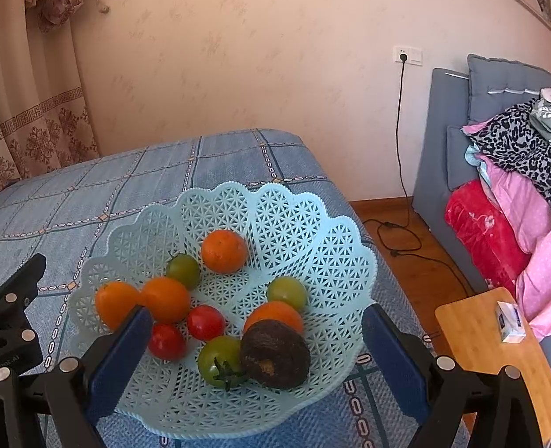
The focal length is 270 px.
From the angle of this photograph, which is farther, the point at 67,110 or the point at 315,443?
the point at 67,110

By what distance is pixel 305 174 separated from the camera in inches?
15.14

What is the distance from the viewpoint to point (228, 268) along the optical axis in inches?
8.67

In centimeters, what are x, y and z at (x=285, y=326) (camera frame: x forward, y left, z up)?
(13.3, -0.6, -5.3)

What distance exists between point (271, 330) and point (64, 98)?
1307mm

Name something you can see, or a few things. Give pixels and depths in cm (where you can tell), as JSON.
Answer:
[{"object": "light blue lattice basket", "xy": [301, 218], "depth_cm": 23.3}, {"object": "small wooden side table", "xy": [490, 354]}, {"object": "dark brown avocado", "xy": [274, 359], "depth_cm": 12.5}, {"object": "blue checked tablecloth", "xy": [125, 182], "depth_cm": 40.3}]

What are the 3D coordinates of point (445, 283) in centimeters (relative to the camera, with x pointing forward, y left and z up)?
(109.6, -82.7, -27.3)

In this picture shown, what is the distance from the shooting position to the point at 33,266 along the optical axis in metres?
0.11

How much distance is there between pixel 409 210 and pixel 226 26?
1430 millimetres

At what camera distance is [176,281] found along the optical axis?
192 mm

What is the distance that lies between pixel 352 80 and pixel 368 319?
1.26 m

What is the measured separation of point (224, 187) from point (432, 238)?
1.45 m

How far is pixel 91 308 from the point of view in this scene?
0.496ft

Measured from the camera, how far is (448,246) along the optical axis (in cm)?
122.2

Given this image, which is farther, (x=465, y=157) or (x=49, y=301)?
(x=465, y=157)

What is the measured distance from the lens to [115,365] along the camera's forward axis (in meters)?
0.07

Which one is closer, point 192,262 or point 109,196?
point 192,262

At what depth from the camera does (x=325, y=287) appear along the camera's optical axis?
7.75 inches
